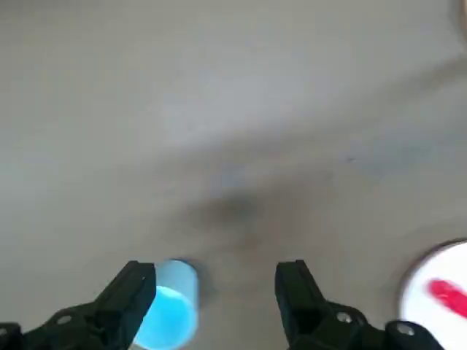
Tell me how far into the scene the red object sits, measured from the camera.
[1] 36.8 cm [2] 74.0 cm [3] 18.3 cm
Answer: [1] 36.8 cm
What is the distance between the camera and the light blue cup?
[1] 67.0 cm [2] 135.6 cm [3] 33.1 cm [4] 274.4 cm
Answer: [3] 33.1 cm
